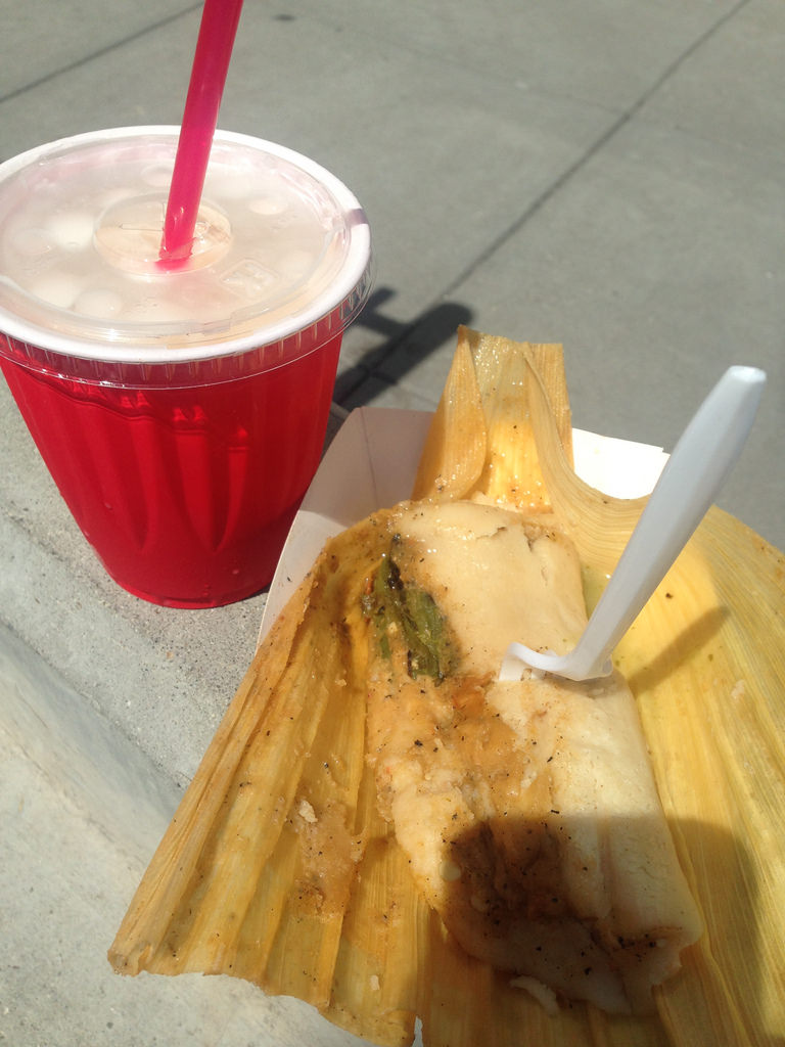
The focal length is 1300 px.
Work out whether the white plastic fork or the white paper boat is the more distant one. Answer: white paper boat
